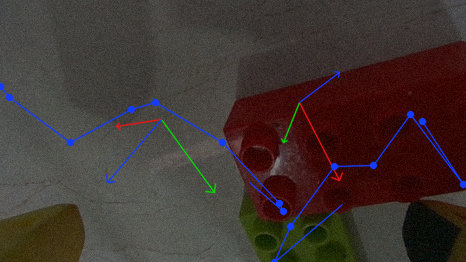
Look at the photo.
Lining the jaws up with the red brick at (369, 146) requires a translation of 3 cm right and 3 cm up.
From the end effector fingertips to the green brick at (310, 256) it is 4 cm.
